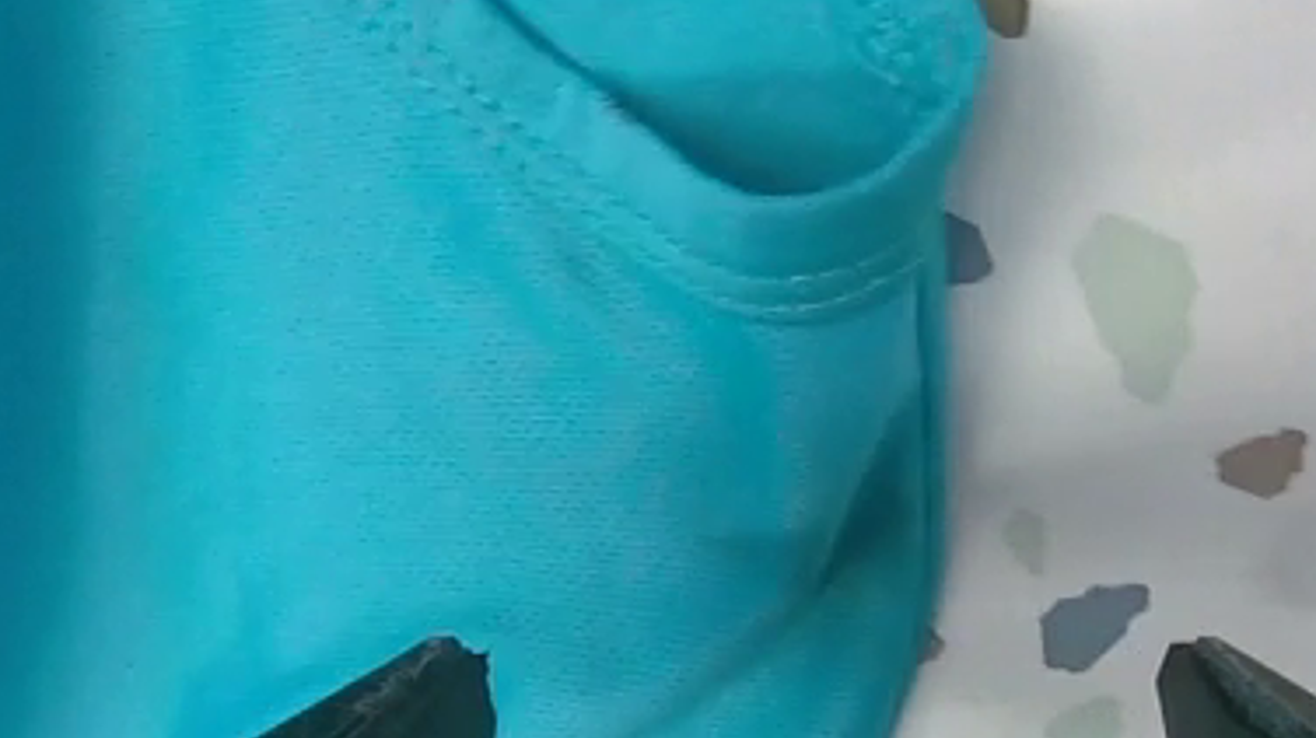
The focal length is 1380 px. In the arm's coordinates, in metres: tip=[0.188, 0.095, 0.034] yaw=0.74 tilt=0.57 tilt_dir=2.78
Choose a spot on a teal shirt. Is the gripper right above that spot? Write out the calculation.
Teal shirt: at (327, 120)
Where the gripper would land: (872, 590)
Offset right in the picture ≈ -0.068 m
Offset up in the picture ≈ 0.054 m
Picture right, in the arm's axes = (cos(yaw), sin(yaw)) = (cos(0.74), sin(0.74)) = (0.738, 0.674)
Picture up, in the arm's axes = (-sin(yaw), cos(yaw)) = (-0.674, 0.738)
Move = offset right * picture right + offset up * picture up = -0.068 * (0.738, 0.674) + 0.054 * (-0.674, 0.738) = (-0.087, -0.006) m
New position = tip + move = (0.188, 0.095) + (-0.087, -0.006) = (0.101, 0.089) m
Length of the move = sqrt((-0.087)^2 + (-0.006)^2) = 0.087 m
Lined up (within 0.02 m)? 0.087 >= 0.02, so no
